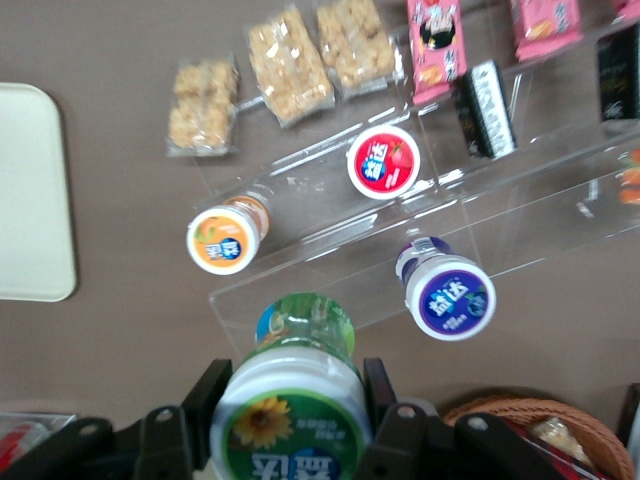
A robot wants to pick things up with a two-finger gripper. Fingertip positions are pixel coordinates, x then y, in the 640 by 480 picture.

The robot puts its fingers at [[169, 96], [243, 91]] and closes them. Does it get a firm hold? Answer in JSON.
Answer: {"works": true}

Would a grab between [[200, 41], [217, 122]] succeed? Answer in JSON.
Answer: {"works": false, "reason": "finger_hits_object"}

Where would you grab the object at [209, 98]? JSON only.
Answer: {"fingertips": [[168, 107], [243, 106]]}

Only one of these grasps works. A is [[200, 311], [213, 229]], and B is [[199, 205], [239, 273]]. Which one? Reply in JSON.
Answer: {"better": "B", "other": "finger_hits_object"}

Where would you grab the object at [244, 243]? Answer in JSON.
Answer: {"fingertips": [[202, 198], [259, 268]]}

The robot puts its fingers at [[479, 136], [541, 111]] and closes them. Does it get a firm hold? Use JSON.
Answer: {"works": false, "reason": "finger_hits_object"}

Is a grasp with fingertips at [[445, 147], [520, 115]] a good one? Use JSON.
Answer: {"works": true}

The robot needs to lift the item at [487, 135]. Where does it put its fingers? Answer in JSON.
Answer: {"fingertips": [[444, 115], [511, 110]]}

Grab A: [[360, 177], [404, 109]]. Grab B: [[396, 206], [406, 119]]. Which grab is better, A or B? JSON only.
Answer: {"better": "B", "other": "finger_hits_object"}

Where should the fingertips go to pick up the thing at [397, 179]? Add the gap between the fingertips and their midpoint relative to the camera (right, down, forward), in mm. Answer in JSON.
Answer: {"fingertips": [[367, 206], [392, 115]], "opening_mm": 76, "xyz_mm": [46, -65, 320]}

